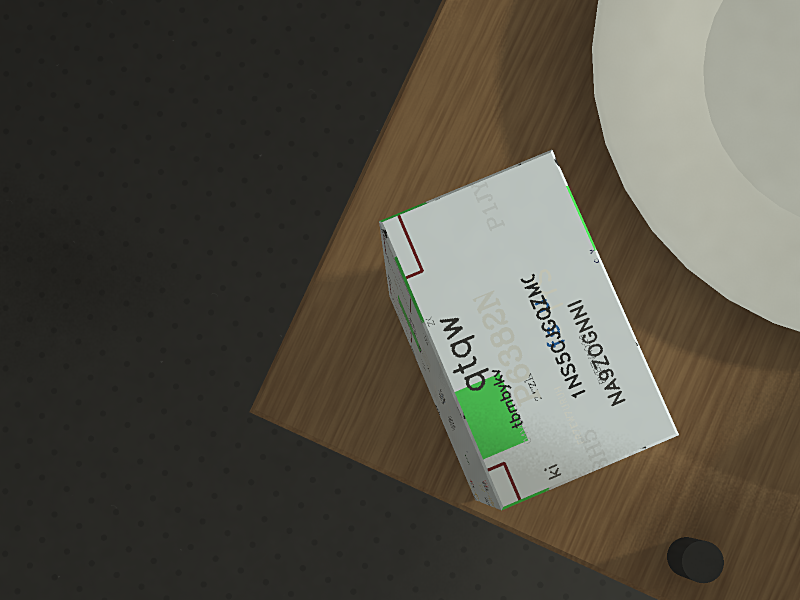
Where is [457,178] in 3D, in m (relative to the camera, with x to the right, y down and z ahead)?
(0.024, -0.051, 0.565)

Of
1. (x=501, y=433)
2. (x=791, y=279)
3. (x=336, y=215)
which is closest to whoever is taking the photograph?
(x=501, y=433)

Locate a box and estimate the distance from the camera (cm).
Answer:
[520, 334], 38.8 cm

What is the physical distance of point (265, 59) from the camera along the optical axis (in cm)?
137.9

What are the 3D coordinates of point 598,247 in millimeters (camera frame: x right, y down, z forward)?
(83, -22, 561)

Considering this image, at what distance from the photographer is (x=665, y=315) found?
0.556m

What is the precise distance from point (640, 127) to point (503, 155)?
5.8cm

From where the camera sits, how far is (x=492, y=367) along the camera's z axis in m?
0.387

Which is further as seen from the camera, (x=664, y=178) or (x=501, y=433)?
(x=664, y=178)

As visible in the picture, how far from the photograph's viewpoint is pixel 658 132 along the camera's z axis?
0.553 meters

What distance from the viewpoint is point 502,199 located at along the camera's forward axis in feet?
1.291

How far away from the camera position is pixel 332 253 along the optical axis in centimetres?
56.1

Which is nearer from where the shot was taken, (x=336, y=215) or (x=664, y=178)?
(x=664, y=178)

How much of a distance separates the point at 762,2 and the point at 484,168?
5.46 inches

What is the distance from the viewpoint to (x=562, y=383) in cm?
38.6

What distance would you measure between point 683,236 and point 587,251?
161 millimetres

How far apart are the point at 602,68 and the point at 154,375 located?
87.2 centimetres

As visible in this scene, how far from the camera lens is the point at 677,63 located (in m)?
0.562
